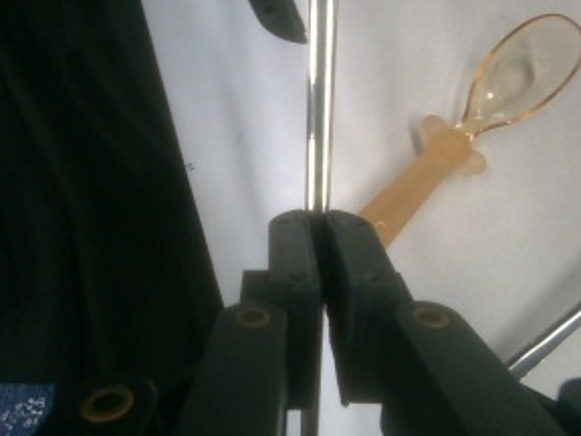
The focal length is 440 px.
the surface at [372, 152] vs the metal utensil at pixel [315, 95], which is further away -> The surface at [372, 152], I'd say.
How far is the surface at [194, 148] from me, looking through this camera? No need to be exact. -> The camera is 166 mm from the surface at [194, 148].
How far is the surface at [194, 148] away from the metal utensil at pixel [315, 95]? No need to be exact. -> About 87 mm.
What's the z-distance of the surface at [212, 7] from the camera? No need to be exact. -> Maybe 166 mm.
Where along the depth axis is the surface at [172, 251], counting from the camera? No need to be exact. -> Its depth is about 200 mm.
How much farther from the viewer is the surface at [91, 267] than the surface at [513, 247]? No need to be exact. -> The surface at [91, 267] is 40 mm farther back.
